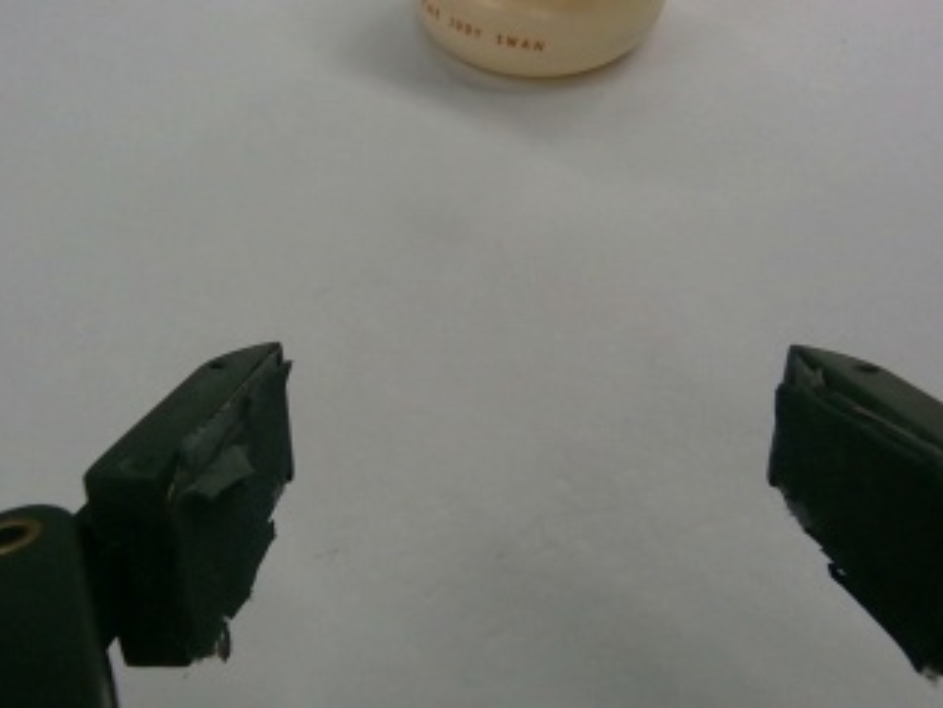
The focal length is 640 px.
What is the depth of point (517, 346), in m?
0.188
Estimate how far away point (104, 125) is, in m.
0.242
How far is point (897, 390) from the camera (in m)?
0.081
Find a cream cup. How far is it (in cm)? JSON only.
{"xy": [540, 36], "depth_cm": 22.7}
